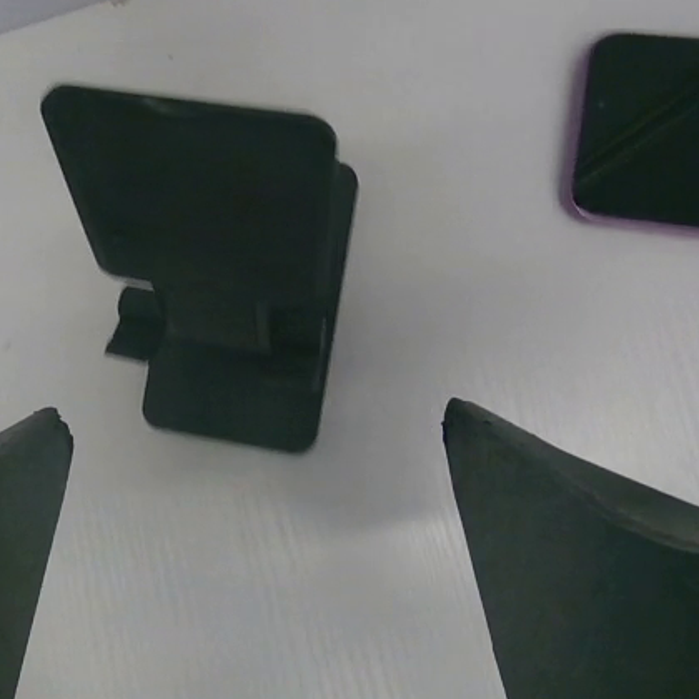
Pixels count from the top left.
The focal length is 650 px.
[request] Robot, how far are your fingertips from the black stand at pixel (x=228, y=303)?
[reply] Estimated at 5.1 cm.
